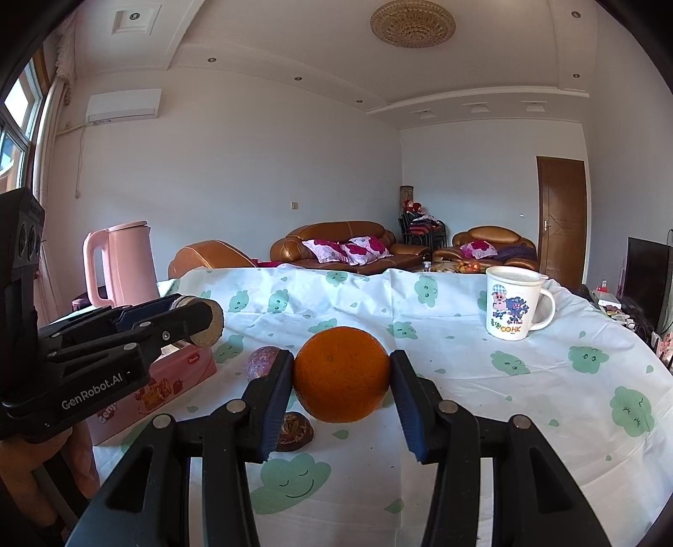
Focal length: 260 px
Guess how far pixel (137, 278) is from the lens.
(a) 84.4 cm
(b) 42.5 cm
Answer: b
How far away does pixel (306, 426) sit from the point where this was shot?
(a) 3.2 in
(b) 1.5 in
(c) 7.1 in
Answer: c
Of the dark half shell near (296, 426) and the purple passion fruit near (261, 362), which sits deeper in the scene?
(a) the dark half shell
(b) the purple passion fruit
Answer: b
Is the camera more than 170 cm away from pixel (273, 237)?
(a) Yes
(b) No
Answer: a
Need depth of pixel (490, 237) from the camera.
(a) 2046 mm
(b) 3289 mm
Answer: b
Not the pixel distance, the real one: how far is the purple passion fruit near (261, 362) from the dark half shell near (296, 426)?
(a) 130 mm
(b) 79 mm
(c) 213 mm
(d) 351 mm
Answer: b
